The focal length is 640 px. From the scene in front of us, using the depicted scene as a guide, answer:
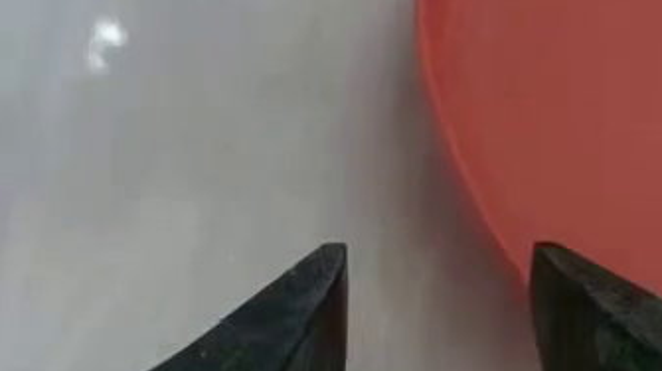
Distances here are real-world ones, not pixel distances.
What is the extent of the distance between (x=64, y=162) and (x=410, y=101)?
83mm

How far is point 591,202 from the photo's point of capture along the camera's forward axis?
0.170 m

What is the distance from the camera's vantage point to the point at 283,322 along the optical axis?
0.250ft

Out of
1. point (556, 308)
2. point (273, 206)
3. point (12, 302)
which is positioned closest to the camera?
point (556, 308)

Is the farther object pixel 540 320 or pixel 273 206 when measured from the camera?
pixel 273 206

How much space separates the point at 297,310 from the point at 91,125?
3.24 inches

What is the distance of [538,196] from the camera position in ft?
0.544

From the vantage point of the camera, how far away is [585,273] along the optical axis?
8.8cm

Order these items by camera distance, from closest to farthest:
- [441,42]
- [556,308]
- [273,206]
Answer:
[556,308] → [273,206] → [441,42]

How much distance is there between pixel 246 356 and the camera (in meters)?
0.069

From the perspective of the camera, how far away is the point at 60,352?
0.407 ft

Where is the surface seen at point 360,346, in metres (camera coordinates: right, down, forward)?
(0.007, 0.035, 0.140)

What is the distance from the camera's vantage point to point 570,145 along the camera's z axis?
175 mm

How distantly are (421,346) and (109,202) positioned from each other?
0.074 metres

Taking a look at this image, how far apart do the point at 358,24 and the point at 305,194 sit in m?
0.052

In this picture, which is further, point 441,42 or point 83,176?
point 441,42

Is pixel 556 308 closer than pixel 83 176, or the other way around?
pixel 556 308

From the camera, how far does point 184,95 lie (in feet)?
0.488

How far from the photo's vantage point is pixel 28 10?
0.146m

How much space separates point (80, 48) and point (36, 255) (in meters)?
0.048

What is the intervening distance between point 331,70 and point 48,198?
0.071 metres

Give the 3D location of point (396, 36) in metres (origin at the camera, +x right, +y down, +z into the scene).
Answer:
(0.018, -0.041, 0.173)

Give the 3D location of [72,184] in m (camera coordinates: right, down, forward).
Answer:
(-0.053, 0.000, 0.135)
